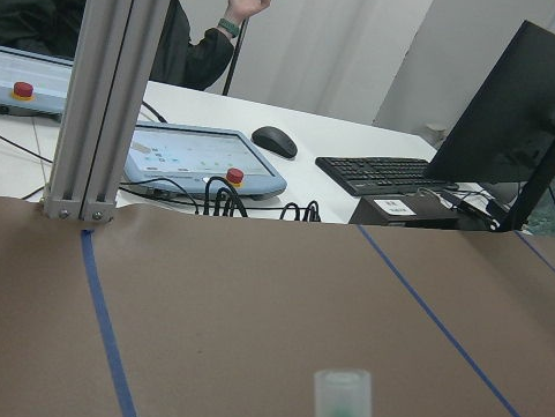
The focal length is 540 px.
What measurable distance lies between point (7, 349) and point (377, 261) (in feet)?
1.535

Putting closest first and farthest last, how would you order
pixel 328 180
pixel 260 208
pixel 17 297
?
pixel 17 297 → pixel 260 208 → pixel 328 180

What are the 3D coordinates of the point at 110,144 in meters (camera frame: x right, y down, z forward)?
(-0.163, -0.062, 0.533)

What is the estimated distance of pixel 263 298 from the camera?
57.4 cm

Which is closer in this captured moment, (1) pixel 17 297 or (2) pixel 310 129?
(1) pixel 17 297

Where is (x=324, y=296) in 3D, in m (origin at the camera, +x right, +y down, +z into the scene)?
(0.055, 0.102, 0.618)

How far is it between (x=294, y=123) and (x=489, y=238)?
2.068ft

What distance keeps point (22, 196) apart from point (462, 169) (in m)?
0.777

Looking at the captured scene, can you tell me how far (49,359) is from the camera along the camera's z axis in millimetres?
418

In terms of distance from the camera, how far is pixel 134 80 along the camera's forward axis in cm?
50.6

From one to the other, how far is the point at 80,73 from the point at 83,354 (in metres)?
0.241

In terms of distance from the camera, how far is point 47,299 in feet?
1.532

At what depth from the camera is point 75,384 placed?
40.8cm

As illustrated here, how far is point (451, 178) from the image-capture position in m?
1.052

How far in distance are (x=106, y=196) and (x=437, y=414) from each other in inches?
15.78

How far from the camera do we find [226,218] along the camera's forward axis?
0.684 metres

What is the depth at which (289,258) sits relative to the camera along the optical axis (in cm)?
65.9

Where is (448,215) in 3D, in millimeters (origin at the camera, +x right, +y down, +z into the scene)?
(349, 14, 1076)

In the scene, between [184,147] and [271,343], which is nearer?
[271,343]

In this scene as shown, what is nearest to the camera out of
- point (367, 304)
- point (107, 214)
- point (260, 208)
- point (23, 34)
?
point (107, 214)

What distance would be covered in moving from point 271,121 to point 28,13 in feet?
2.029

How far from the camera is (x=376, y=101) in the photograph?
2.406 metres

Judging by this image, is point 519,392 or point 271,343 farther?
point 519,392
